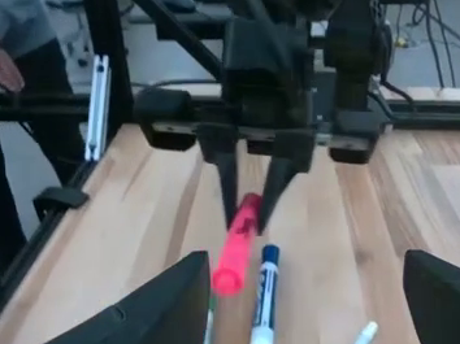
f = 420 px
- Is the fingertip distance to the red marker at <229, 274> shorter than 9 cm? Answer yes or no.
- No.
